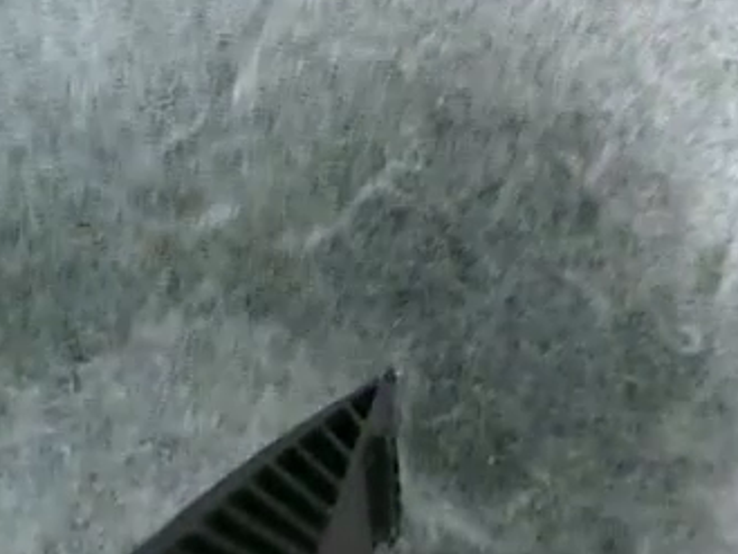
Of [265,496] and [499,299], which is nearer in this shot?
[265,496]

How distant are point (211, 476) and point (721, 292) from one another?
110mm

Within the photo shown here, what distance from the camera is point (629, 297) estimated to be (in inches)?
7.98

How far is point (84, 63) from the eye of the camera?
186 millimetres

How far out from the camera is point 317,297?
7.36 inches

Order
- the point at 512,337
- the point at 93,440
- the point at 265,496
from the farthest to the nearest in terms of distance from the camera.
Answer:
the point at 512,337 > the point at 93,440 > the point at 265,496

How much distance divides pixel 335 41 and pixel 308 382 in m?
0.067

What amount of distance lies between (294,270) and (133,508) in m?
0.049

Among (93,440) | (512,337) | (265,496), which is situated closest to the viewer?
(265,496)

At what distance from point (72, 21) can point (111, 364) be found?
62 mm

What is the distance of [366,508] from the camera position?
0.393ft

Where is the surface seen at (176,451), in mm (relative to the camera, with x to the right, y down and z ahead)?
(-32, 29, 175)

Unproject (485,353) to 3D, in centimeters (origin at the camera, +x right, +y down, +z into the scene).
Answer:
(2.2, 1.5, 19.2)

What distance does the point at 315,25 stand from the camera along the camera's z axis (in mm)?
198

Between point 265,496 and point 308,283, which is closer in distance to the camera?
point 265,496

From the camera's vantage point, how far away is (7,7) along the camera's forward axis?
0.185m

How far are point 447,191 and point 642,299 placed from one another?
46 millimetres

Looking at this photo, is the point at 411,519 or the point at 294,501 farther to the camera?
the point at 411,519

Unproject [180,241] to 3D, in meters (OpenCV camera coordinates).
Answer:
(-0.033, -0.006, 0.183)

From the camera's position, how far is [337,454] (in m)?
0.119

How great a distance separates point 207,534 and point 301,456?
0.056 feet

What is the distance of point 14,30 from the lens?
0.184 metres

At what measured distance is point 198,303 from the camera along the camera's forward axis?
0.181m
